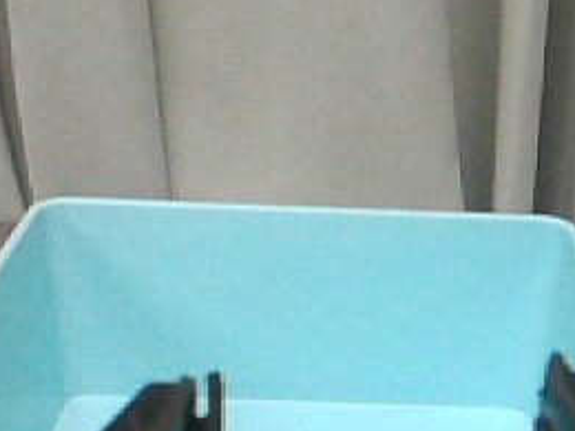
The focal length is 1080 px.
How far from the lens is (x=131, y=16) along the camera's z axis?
0.629m

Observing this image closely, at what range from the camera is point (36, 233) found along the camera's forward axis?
46.7 centimetres

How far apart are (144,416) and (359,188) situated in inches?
22.52

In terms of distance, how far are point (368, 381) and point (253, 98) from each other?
22.6cm

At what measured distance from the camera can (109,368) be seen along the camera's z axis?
0.514m

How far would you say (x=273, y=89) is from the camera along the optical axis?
66.2 cm

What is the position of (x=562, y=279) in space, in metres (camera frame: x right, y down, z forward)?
(0.118, 0.028, 0.460)

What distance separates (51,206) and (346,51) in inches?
9.07

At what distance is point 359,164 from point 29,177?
0.202 meters

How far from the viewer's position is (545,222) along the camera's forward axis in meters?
0.468

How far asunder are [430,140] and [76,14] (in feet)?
0.724

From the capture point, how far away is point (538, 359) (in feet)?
1.597

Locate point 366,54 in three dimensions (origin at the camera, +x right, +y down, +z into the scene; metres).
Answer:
(0.046, -0.096, 0.638)

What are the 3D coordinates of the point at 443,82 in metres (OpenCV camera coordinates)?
(0.094, -0.080, 0.649)

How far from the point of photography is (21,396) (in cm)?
44.8

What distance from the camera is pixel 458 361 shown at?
50.1cm

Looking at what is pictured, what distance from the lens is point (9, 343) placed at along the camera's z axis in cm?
43.5

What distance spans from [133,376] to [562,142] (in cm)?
33.3
